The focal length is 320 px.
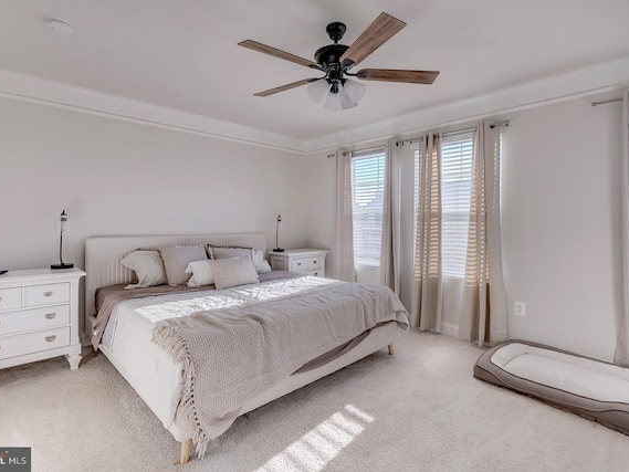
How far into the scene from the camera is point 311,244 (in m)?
5.12

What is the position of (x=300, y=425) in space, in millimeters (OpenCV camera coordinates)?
(-91, 1171, 2006)

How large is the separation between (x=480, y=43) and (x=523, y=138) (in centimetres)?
124

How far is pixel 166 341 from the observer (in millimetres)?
1715

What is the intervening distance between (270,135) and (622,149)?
3.71 metres

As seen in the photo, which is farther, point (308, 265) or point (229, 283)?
point (308, 265)

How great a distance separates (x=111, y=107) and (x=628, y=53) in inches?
173

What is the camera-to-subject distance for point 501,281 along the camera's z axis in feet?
10.4

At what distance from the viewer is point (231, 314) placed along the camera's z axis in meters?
2.12

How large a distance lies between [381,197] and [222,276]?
225cm

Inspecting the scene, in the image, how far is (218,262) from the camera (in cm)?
314

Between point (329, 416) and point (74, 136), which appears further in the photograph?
point (74, 136)

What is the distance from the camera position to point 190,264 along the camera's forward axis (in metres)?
3.13

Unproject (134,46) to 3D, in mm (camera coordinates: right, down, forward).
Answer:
(-1263, -1323, 2243)

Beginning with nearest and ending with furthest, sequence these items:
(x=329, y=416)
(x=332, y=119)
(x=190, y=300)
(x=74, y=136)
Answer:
1. (x=329, y=416)
2. (x=190, y=300)
3. (x=74, y=136)
4. (x=332, y=119)

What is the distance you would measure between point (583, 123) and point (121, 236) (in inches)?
172

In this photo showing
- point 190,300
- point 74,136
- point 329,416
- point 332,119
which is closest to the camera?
point 329,416

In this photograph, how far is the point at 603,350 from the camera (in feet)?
8.88

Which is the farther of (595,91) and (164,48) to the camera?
(595,91)

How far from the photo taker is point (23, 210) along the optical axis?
2788mm

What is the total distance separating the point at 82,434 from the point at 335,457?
57.5 inches

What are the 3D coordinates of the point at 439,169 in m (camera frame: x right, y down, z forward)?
(1.36, -0.72, 3.56)

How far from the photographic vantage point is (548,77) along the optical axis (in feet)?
9.20
